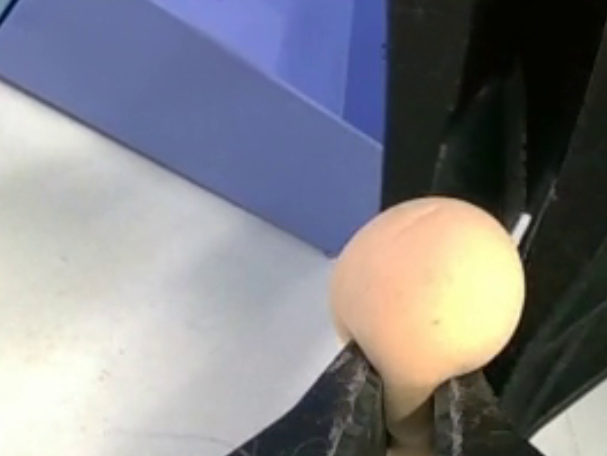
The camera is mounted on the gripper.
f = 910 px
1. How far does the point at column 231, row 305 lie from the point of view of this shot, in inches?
Somewhere near 14.5 in.
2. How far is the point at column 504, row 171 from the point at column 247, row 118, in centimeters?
Best guess: 18.1 cm.
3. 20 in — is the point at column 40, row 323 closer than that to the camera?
Yep.
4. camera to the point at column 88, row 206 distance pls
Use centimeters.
Its depth is about 34.8 cm.
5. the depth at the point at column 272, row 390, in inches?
The camera is 14.1 in from the point at column 272, row 390.
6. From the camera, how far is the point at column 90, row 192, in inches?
Roughly 13.8 in from the viewpoint.
